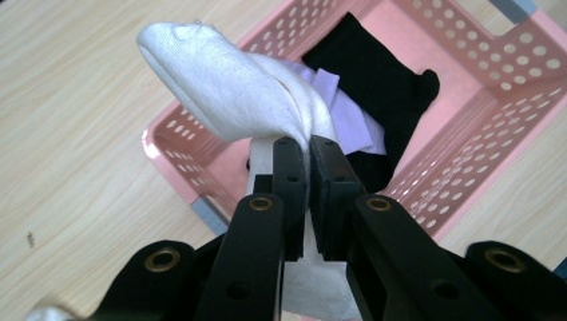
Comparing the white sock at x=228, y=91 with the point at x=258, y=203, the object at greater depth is the white sock at x=228, y=91.
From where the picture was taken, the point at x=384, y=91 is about 28.9 cm away.
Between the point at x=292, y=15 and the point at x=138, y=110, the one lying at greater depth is the point at x=138, y=110.
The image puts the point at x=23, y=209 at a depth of 29.1 cm.
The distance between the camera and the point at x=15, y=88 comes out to 30.2 cm.
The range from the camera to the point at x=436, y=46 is 30.9 cm.
